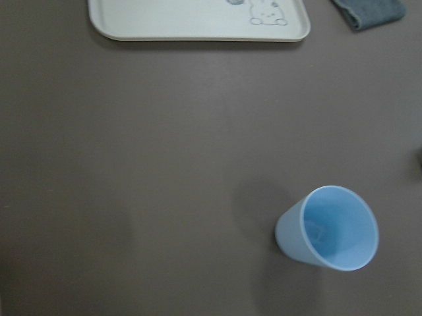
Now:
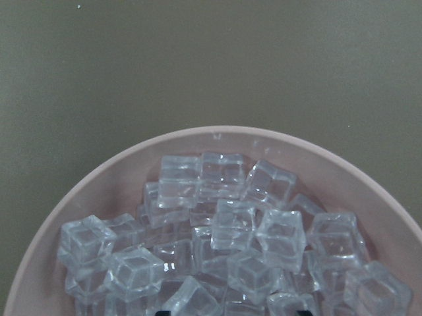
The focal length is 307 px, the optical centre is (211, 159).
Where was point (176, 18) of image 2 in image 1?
out of view
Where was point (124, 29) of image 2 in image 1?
out of view
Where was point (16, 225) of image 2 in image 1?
out of view
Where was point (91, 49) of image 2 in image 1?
out of view
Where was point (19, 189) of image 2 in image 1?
out of view
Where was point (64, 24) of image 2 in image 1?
out of view
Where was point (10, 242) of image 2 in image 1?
out of view
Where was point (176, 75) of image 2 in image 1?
out of view
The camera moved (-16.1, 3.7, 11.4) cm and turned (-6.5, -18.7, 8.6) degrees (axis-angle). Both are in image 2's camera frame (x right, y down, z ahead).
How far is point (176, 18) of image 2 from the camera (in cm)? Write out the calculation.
In image 1: out of view, so can't triangulate
Estimated depth ~ 28.2 cm
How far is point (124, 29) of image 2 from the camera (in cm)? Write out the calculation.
In image 1: out of view, so can't triangulate
Estimated depth ~ 28.7 cm
